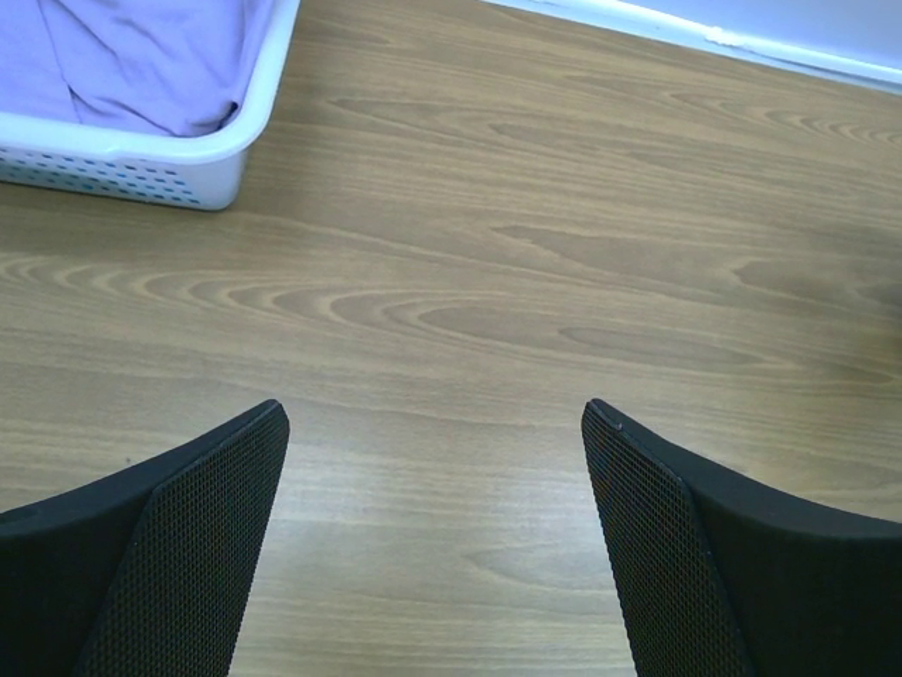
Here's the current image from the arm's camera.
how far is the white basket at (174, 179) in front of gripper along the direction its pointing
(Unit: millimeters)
184 millimeters
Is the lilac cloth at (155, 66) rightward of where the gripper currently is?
no
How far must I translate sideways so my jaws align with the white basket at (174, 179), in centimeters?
left 15.1 centimeters
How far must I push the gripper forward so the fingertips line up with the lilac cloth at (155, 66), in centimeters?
25.2 centimeters
